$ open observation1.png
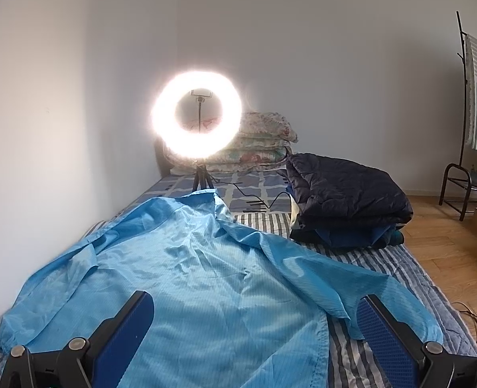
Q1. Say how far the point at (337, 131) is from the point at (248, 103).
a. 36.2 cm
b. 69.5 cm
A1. b

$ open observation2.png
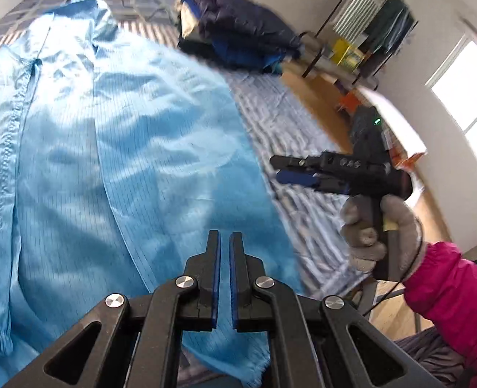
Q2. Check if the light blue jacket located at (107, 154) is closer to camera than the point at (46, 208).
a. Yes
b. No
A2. b

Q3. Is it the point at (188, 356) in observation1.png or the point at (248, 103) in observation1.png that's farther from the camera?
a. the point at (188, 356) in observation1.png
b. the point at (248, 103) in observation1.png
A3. b

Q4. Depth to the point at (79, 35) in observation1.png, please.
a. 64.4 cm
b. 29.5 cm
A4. a

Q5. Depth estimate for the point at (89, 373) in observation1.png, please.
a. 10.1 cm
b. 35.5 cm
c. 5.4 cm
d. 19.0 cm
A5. c

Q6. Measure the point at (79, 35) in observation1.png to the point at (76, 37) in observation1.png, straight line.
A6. 2.0 cm

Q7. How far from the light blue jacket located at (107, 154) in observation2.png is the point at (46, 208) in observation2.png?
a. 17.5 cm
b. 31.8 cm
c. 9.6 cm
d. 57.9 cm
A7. c

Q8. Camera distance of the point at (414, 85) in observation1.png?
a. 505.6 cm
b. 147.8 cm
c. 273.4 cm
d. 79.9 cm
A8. b

